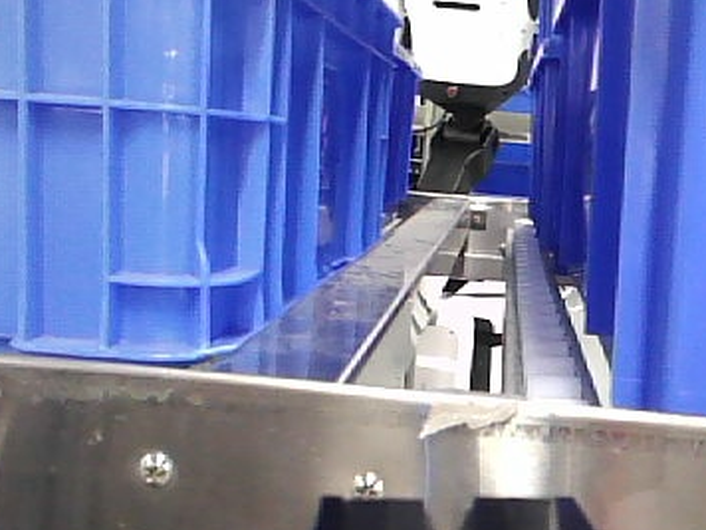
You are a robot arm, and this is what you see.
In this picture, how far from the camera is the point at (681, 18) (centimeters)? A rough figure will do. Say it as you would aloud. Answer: twenty-five centimetres
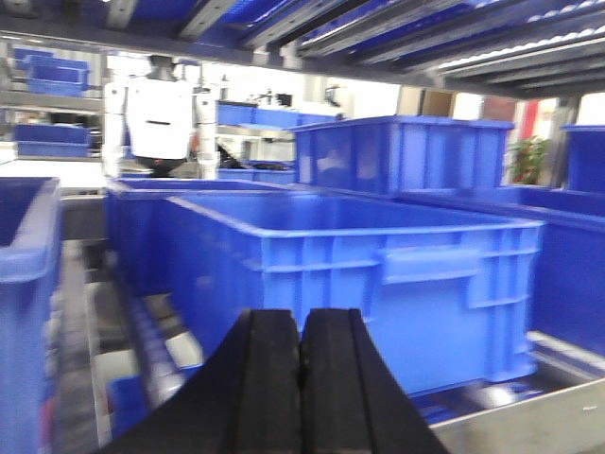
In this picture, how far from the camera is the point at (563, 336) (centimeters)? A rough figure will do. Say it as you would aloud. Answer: sixty-one centimetres
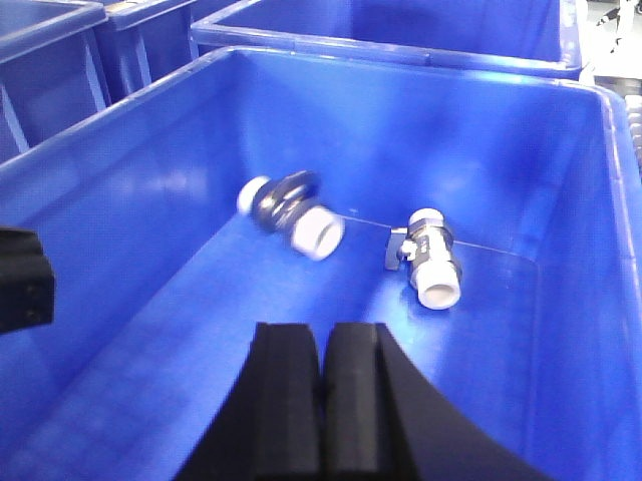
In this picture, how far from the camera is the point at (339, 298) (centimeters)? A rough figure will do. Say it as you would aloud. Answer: forty-two centimetres
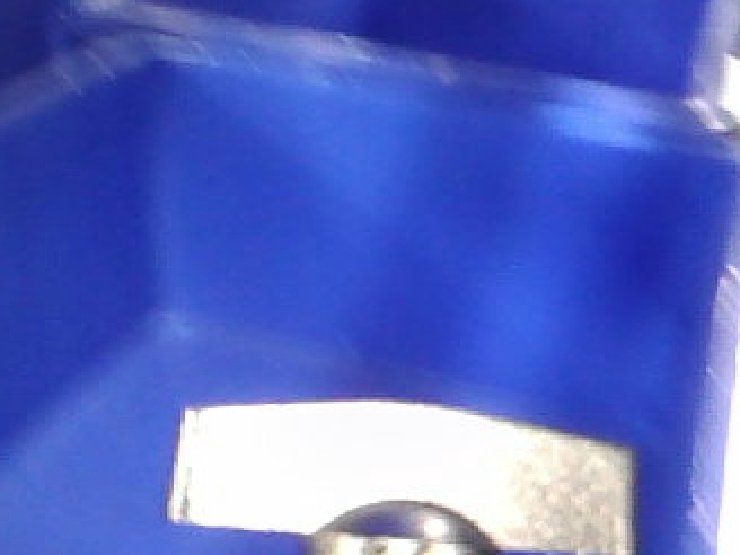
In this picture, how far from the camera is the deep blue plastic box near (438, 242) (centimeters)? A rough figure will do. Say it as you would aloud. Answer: fifty-seven centimetres
